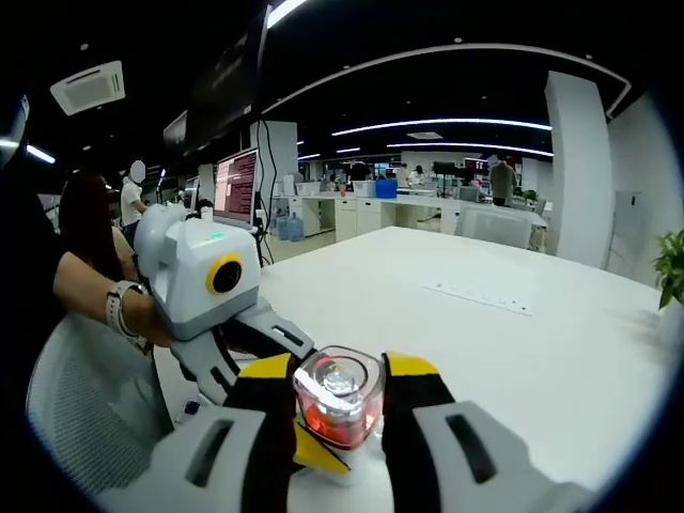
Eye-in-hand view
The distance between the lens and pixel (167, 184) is 395 centimeters.
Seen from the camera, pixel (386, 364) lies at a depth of 10 centimeters.
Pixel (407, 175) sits 482 centimeters from the camera.
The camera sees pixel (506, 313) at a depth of 36 centimeters.
